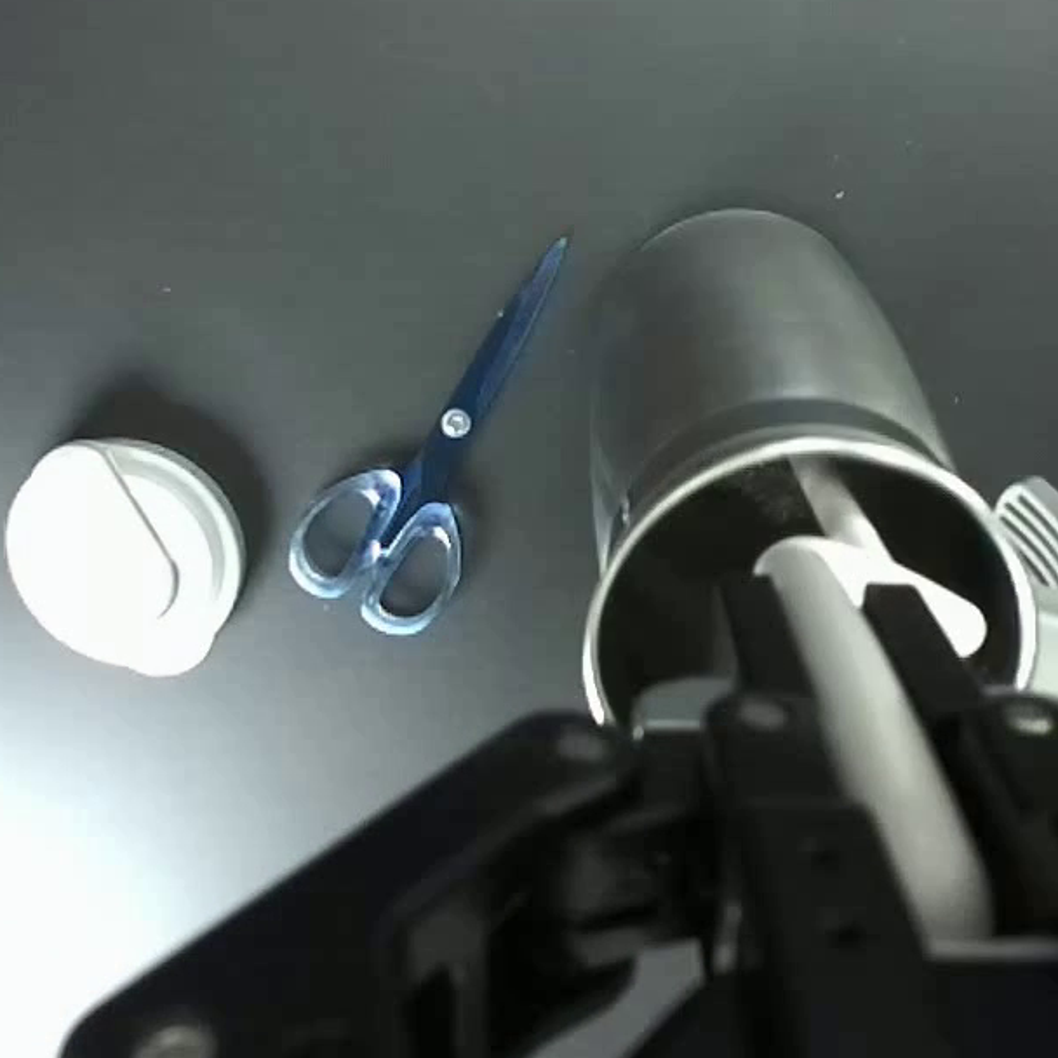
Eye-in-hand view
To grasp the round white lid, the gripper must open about 8.7 cm.
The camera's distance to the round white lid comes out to 47.3 cm.
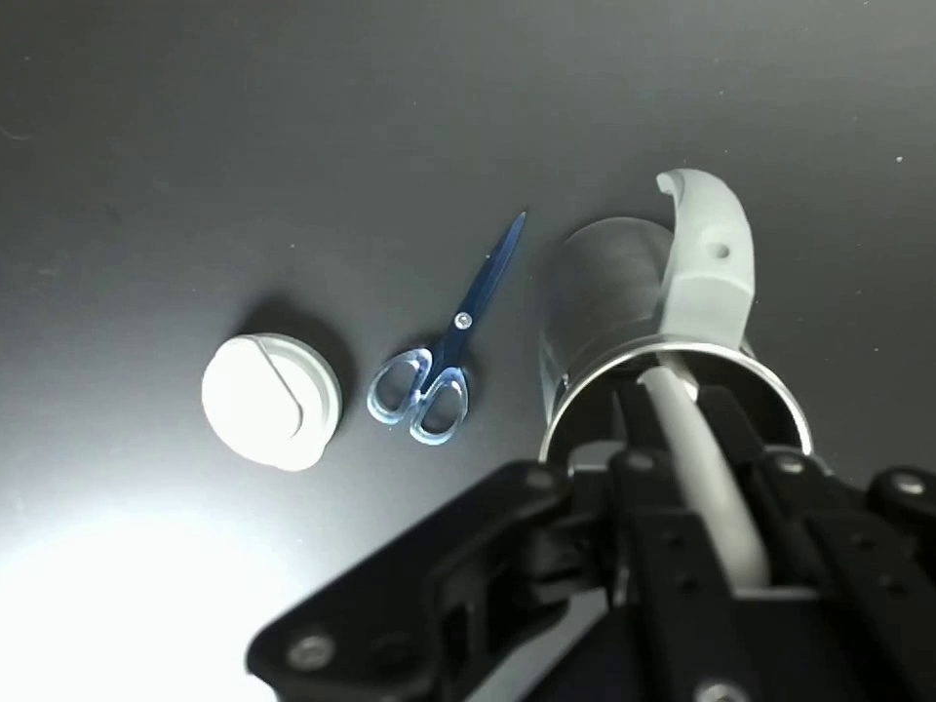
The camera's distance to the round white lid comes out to 45.3 cm.
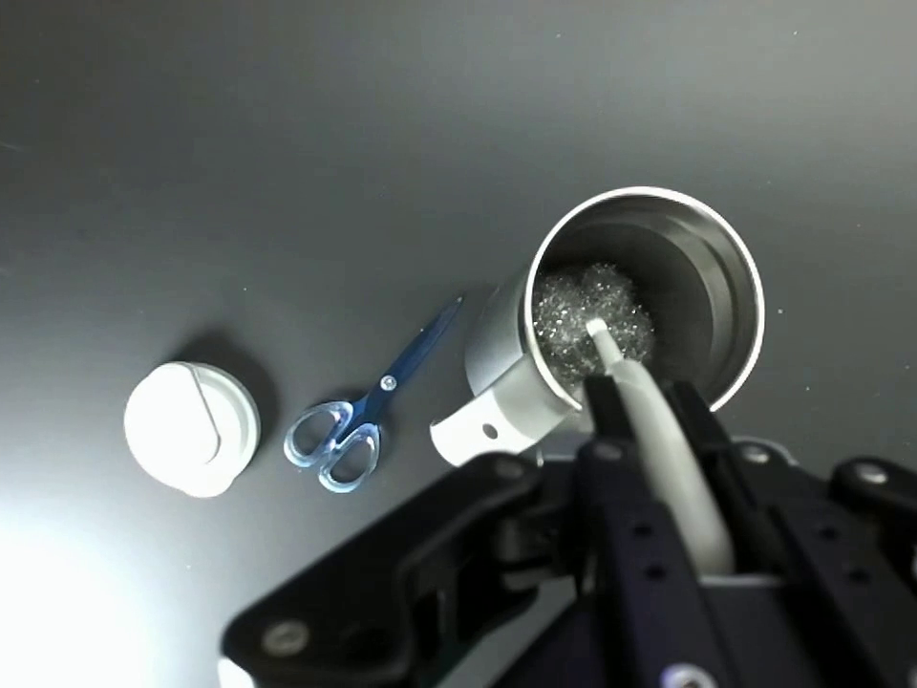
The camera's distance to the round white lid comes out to 46.6 cm.
